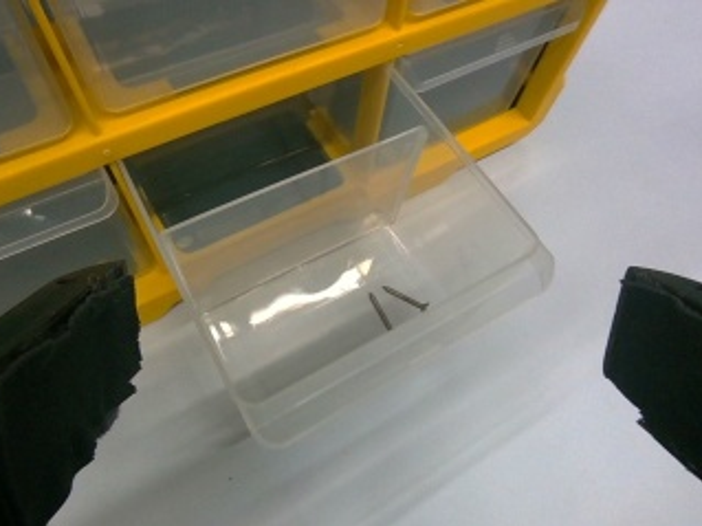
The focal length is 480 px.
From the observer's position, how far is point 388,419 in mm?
237

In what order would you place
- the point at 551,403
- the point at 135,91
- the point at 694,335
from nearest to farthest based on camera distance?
the point at 694,335
the point at 135,91
the point at 551,403

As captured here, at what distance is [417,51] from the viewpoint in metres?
0.206

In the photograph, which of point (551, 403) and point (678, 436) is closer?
point (678, 436)

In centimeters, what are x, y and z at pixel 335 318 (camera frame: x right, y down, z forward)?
(-0.9, 3.0, 25.7)

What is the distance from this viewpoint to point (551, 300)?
0.919 ft

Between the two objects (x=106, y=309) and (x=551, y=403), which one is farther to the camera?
(x=551, y=403)

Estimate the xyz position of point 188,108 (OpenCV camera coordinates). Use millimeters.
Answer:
(-57, -54, 164)

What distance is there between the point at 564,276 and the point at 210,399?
0.212 m

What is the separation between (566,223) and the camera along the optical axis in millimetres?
308

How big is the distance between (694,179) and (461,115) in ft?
0.598

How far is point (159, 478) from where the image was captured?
0.690 ft

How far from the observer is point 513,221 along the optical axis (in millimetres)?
174

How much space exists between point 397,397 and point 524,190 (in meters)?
0.164

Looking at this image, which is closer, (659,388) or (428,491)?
(659,388)

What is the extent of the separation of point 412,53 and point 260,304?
14.2 cm

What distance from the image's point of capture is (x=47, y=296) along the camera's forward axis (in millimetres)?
72

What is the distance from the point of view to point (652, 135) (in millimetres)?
354

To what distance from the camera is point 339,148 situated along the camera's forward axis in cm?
27.7

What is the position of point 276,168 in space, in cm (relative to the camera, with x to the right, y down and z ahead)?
(-4.4, -5.5, 27.5)

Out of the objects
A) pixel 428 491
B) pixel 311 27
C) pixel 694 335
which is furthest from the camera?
pixel 428 491

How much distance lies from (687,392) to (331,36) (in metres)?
0.162

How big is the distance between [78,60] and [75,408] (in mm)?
113
